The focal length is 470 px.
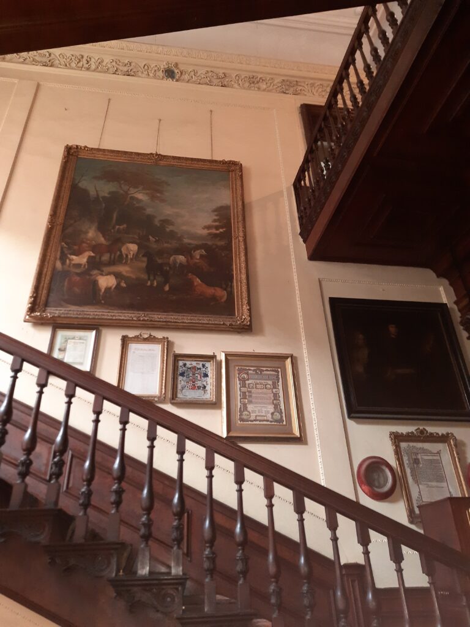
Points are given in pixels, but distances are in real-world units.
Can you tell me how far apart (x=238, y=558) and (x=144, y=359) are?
2.25 meters

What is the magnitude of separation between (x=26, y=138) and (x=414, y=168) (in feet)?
14.7

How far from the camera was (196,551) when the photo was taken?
3422 mm

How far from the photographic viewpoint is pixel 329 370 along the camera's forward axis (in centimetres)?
452

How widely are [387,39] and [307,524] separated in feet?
12.9

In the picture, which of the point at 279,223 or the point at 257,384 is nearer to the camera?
the point at 257,384

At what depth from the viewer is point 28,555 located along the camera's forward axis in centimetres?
243

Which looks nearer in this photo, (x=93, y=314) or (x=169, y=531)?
(x=169, y=531)

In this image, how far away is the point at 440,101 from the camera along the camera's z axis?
11.8 feet

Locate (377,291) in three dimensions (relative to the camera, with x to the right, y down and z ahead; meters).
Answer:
(1.56, -0.24, 5.13)

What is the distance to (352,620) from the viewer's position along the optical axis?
3.17 metres

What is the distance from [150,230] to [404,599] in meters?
4.08

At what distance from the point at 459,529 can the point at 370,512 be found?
2.86 ft

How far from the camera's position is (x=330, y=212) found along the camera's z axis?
15.1 ft

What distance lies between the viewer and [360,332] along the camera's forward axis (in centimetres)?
481

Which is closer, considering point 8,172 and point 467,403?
point 467,403

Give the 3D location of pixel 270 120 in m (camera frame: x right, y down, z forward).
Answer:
(0.50, -2.69, 6.56)

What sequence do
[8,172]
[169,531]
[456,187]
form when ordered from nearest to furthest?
[169,531] → [456,187] → [8,172]

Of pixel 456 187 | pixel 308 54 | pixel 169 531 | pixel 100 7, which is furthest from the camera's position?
pixel 308 54

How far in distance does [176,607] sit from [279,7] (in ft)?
9.48

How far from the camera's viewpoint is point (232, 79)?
6953 millimetres

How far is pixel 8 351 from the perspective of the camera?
281 cm

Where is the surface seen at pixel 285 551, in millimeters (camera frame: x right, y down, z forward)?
(379, 1782, 3529)
